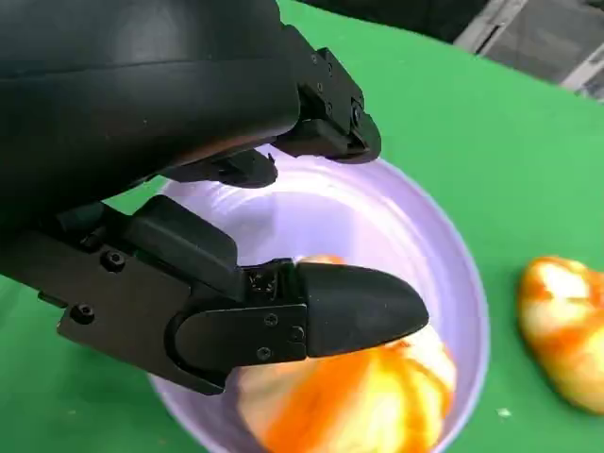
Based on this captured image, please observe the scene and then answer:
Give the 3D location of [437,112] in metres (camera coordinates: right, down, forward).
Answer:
(0.127, -0.113, 0.360)

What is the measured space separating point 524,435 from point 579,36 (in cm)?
348.5

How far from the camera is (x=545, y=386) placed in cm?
23.4

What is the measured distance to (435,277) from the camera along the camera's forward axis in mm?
241

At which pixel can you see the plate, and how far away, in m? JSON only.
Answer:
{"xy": [444, 245], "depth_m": 0.243}

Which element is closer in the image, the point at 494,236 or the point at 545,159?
the point at 494,236

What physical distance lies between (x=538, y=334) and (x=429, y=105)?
0.760ft

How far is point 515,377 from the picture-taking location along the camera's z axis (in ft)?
0.758

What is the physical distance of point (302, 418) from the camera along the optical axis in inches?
5.72

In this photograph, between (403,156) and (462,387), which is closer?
(462,387)

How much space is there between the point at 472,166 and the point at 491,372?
18.2 cm

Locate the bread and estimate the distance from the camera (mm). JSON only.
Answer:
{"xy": [359, 397], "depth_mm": 148}

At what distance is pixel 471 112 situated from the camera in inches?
15.00

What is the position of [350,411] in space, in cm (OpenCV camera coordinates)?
(1.7, 7.3, 14.5)

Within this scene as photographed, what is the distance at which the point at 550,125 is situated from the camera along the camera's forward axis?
421 millimetres

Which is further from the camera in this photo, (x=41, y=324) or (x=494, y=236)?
(x=494, y=236)

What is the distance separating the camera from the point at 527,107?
42.6 cm

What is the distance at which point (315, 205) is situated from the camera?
0.247m

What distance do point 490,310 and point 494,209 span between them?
97 millimetres
